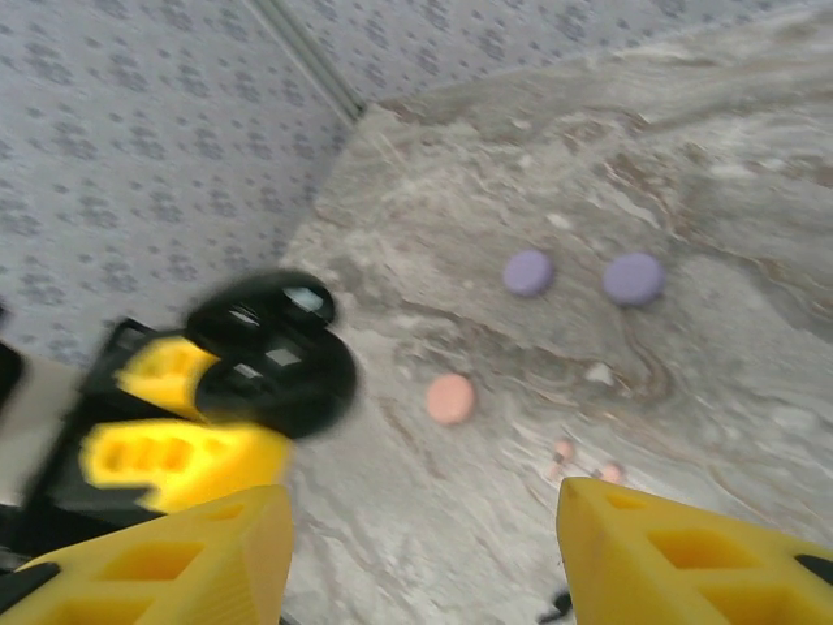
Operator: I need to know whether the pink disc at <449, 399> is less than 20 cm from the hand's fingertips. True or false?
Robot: false
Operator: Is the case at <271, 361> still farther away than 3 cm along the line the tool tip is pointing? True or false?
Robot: true
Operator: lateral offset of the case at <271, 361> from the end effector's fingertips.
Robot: 4.1 cm to the left
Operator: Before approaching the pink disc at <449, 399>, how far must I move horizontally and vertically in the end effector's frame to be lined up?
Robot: 2.9 cm to the right, 20.0 cm down
